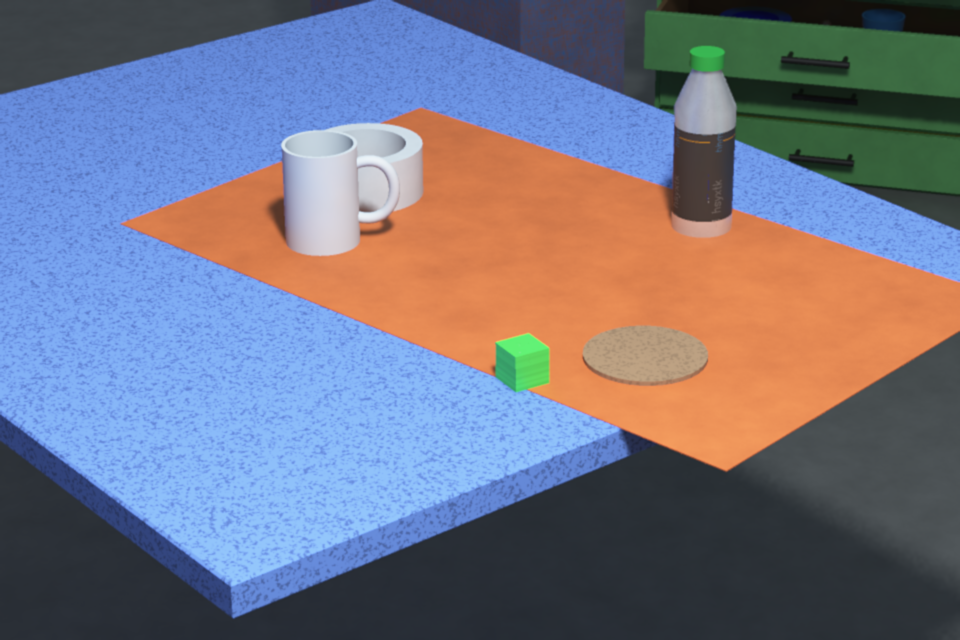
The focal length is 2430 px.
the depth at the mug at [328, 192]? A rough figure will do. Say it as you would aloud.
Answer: Seven feet
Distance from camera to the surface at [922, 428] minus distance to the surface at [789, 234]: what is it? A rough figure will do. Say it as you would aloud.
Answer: Three feet
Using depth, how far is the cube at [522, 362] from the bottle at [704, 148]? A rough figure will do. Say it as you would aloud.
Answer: One foot
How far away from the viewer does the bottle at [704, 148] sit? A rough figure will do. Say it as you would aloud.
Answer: Seven feet
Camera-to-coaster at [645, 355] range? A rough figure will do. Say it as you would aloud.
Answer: Six feet
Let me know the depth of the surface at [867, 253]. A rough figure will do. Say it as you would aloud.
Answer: Seven feet
